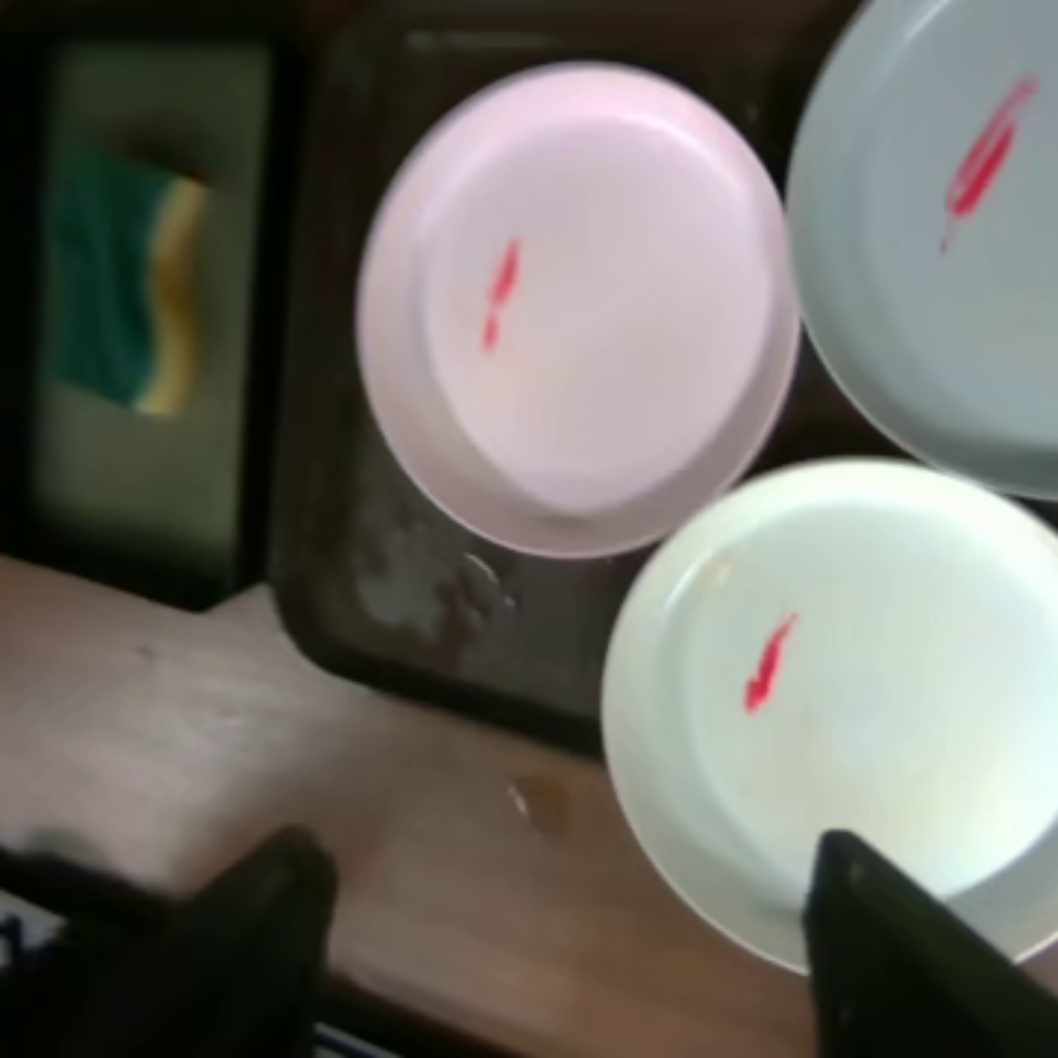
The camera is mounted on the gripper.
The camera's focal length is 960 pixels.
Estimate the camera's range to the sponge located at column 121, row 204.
44.8 cm
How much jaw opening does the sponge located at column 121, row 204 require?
7.1 cm
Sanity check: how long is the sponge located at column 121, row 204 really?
11.4 cm
